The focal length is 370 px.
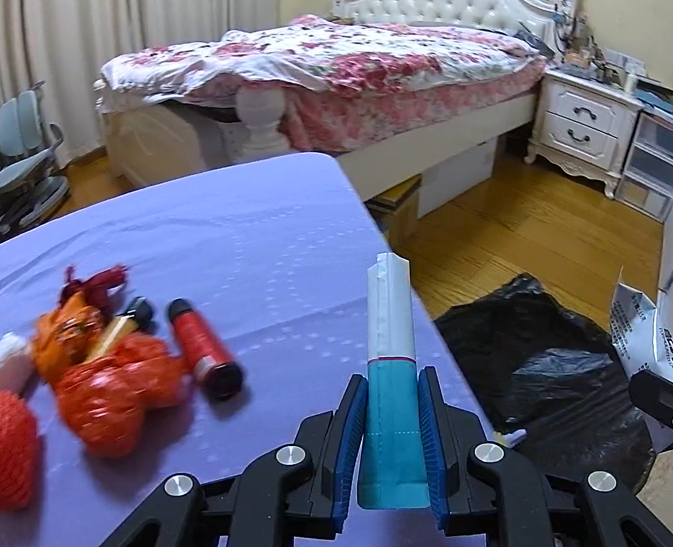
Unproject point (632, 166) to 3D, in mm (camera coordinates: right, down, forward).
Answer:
(1469, -578, 1378)

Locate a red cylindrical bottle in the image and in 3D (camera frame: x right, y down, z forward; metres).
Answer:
(202, 348), at (-0.069, 0.037, 0.178)

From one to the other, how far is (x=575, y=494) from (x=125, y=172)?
2309mm

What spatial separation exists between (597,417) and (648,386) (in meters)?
0.25

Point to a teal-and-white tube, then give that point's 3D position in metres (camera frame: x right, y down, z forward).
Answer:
(391, 370), at (0.018, 0.032, 0.117)

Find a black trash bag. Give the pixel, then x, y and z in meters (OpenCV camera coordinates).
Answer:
[543,370], at (0.236, 0.112, 0.369)

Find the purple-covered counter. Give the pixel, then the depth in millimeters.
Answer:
(241, 261), 264 millimeters

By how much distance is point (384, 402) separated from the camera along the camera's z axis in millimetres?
110

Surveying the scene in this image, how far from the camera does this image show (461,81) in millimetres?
998

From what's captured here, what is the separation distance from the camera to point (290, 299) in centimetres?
22.9

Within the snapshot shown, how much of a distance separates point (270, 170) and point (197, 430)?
28.1 centimetres

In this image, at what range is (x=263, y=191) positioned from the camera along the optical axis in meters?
0.34

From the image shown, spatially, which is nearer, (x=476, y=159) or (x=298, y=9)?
(x=476, y=159)

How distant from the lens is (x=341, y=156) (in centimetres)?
85.2

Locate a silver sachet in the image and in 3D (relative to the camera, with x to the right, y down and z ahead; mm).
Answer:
(644, 331), at (147, 27, 132)

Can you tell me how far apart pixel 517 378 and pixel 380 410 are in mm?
344

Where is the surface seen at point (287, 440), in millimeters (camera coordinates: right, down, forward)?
(-25, 76, 159)

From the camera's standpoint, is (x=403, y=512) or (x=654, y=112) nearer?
(x=403, y=512)

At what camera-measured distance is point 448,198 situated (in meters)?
1.43

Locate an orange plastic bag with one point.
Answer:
(115, 399)

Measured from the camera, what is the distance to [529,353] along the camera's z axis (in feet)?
1.27

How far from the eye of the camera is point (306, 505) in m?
0.07

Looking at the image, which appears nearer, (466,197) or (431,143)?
(431,143)
